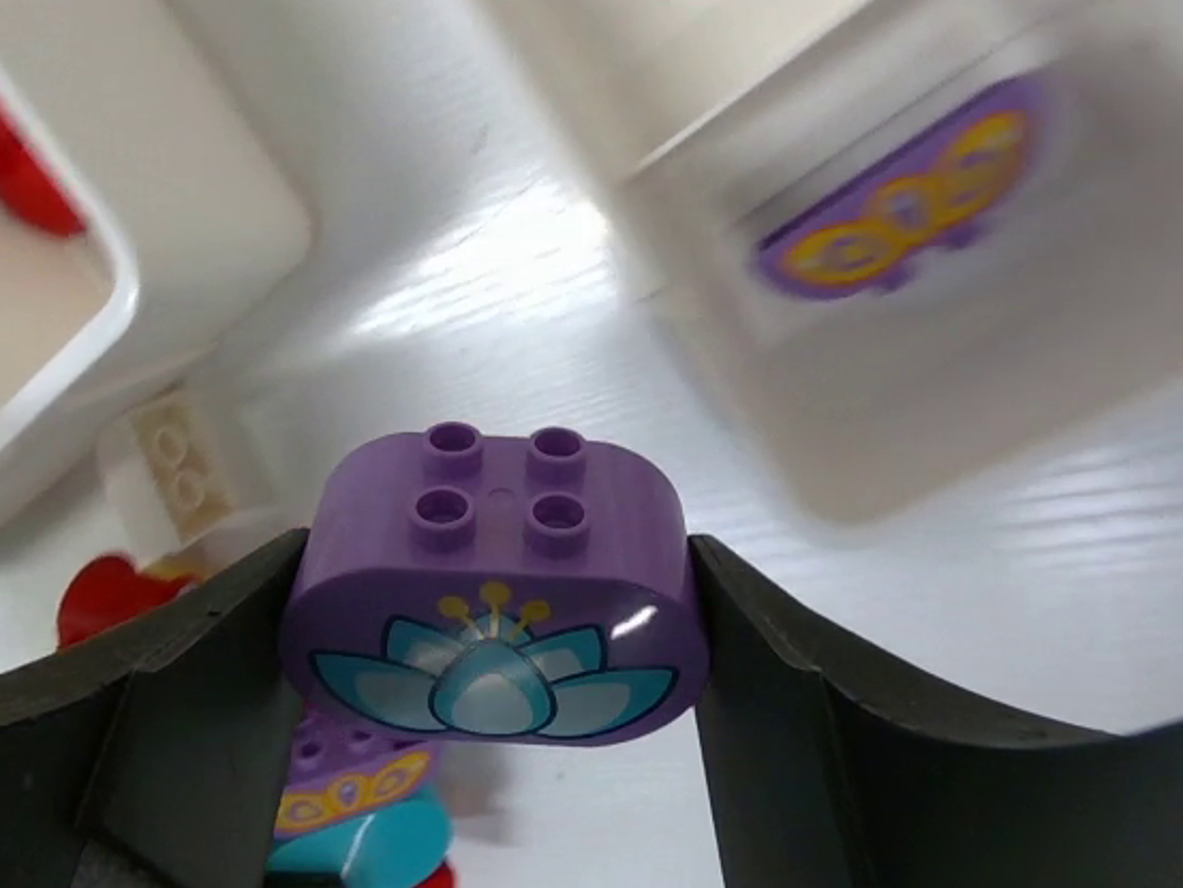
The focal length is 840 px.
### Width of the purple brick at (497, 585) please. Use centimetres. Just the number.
5.4

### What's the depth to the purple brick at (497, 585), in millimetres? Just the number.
111

